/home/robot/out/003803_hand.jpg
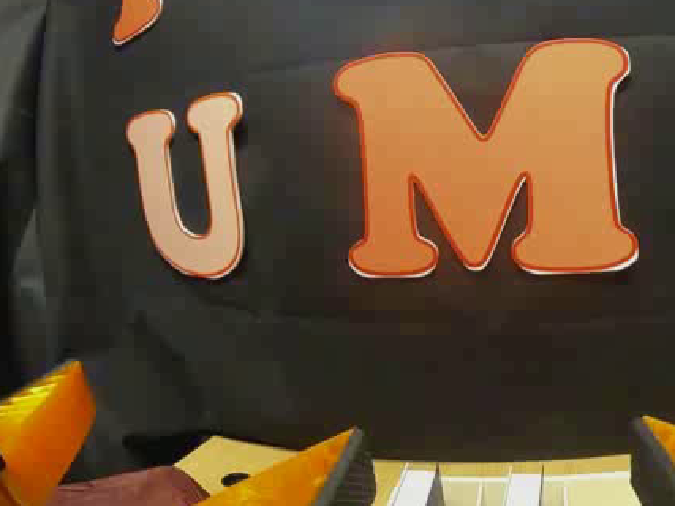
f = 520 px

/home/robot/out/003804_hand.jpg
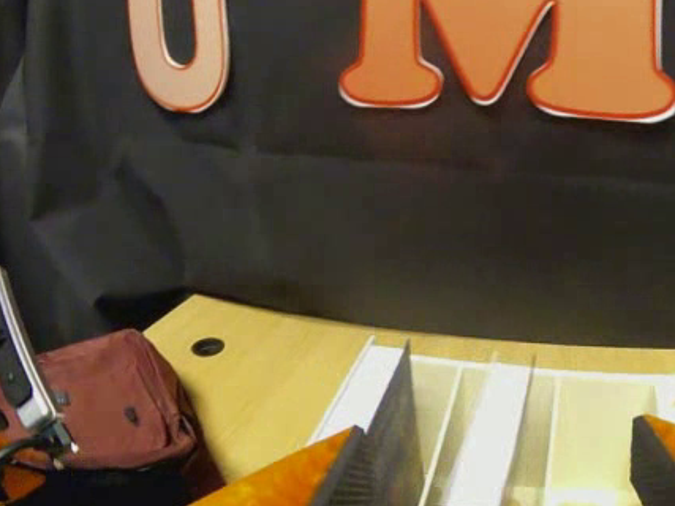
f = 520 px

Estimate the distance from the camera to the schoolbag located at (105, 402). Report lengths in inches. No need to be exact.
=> 21
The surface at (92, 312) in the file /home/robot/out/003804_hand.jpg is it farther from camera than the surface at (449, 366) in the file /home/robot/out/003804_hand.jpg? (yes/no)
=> yes
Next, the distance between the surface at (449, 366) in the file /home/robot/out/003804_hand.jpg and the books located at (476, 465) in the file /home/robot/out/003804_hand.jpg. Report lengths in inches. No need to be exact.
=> 7
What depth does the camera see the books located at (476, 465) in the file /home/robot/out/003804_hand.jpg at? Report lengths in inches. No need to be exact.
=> 10
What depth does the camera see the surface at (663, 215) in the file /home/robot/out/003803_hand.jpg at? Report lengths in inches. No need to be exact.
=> 21
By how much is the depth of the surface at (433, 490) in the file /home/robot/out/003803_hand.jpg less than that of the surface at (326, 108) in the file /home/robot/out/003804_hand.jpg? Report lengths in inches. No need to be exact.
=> 8
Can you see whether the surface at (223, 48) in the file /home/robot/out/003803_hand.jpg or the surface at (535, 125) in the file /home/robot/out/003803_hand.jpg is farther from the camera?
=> surface at (223, 48) in the file /home/robot/out/003803_hand.jpg
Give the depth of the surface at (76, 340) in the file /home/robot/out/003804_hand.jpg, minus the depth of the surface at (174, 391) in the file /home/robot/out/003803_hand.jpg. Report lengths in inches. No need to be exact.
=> -5
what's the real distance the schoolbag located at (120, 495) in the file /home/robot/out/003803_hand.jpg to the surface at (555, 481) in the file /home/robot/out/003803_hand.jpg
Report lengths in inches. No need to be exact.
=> 21
